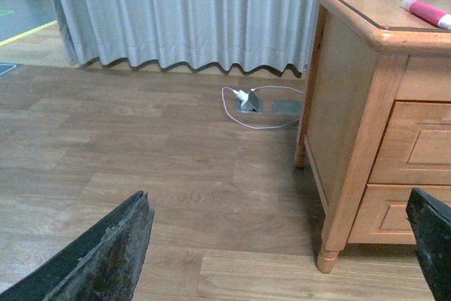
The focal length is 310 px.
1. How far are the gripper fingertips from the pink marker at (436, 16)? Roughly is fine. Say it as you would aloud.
thirty-nine centimetres
